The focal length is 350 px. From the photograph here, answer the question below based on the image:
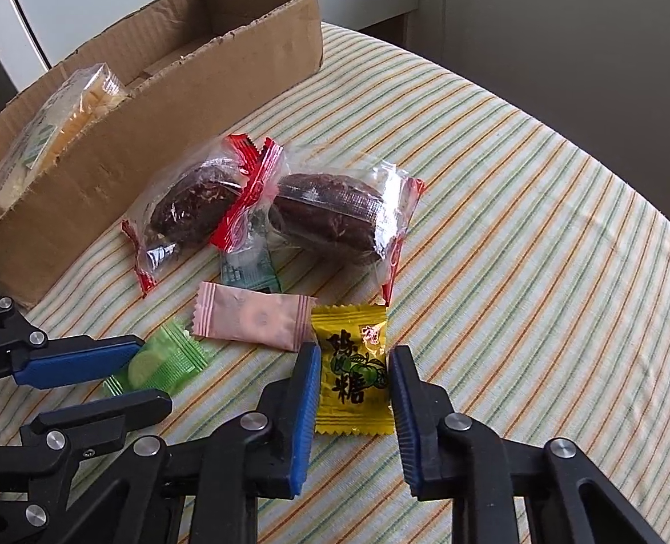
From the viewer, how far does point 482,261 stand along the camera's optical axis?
0.143 meters

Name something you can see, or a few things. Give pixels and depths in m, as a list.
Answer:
- open cardboard box (189,94): 0.151 m
- pink wrapper (253,322): 0.132 m
- small teal sachet (249,267): 0.143 m

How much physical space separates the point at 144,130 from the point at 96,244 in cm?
6.8

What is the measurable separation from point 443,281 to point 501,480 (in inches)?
3.69

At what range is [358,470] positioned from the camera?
110 millimetres

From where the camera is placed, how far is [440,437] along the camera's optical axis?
7.4 cm

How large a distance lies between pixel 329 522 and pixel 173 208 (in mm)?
140

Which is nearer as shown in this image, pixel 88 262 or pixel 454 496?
pixel 454 496

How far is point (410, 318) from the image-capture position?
135 mm

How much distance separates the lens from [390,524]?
99 mm

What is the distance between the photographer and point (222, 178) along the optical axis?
145mm

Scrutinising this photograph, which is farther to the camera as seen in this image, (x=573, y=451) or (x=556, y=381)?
(x=556, y=381)

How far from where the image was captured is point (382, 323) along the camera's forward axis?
12.4 centimetres

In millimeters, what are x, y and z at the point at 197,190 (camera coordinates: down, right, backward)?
(-35, -59, -142)

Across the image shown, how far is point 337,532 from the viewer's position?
0.324 feet

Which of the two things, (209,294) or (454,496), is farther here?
(209,294)

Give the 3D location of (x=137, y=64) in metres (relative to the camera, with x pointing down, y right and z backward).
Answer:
(-0.184, -0.180, -0.240)

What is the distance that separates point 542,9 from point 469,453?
597 millimetres
